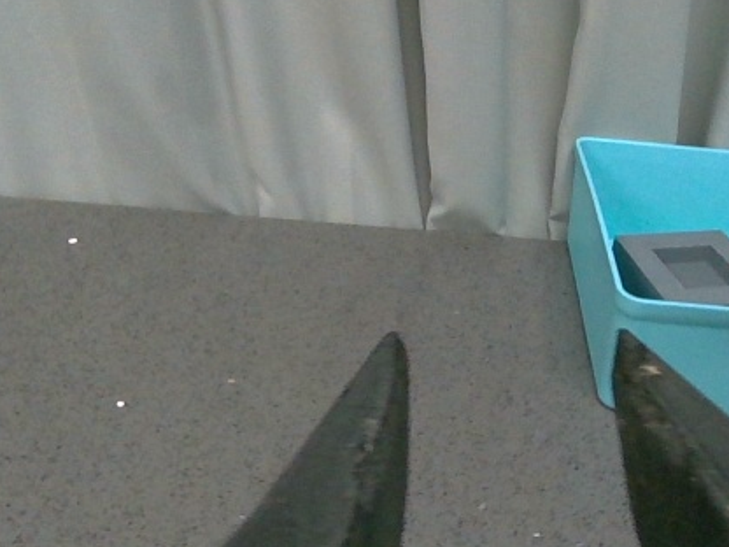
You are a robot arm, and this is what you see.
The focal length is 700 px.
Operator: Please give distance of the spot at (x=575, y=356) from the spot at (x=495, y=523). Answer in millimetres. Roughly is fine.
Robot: 168
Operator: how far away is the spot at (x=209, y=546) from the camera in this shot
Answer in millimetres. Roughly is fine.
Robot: 394
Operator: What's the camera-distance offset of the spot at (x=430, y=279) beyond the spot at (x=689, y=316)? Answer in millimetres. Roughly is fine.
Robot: 199
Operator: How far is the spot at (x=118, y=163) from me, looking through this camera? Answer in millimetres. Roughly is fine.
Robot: 665
